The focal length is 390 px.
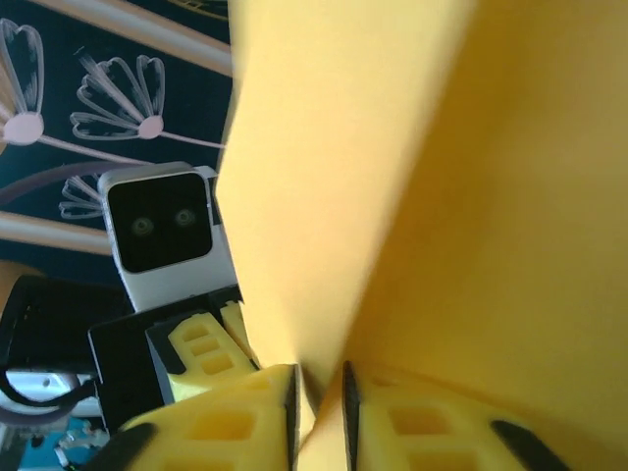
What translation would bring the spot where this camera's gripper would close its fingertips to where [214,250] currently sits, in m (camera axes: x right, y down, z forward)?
(-0.051, -0.029, 0.097)

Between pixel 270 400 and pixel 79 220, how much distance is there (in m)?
0.628

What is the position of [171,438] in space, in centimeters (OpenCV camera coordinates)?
(-2.2, 3.1, 6.0)

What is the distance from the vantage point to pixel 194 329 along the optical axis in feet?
0.500

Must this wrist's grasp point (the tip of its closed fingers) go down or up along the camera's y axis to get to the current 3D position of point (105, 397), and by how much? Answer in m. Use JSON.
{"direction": "down", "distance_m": 0.032}

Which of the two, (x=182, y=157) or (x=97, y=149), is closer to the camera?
(x=97, y=149)

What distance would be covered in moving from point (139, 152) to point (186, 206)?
0.499 metres

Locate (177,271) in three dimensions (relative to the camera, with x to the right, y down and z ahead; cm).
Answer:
(-6.4, 1.5, 18.3)

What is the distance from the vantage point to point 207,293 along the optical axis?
0.181 meters

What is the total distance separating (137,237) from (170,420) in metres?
0.121

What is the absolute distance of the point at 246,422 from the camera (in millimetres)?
68

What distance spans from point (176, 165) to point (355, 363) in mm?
133

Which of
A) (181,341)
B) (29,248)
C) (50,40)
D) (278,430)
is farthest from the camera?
(29,248)

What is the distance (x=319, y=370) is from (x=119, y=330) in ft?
0.355

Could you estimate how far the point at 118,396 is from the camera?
16.4cm

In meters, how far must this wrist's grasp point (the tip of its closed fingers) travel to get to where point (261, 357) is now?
0.041

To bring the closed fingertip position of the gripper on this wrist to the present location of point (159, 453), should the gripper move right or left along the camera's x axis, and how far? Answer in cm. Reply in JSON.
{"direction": "left", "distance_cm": 2.5}

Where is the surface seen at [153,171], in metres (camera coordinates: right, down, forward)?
(-0.070, -0.030, 0.170)

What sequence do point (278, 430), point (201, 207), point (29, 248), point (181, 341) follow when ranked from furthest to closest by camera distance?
point (29, 248)
point (201, 207)
point (181, 341)
point (278, 430)

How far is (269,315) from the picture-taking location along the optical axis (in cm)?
11.8

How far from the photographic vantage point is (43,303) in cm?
21.3

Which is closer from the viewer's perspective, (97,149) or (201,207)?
(201,207)

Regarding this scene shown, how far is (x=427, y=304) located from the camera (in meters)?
0.078

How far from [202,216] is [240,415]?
126mm

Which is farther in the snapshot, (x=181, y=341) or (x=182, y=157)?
(x=182, y=157)

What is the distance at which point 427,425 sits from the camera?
0.068m

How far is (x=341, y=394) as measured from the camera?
0.094m
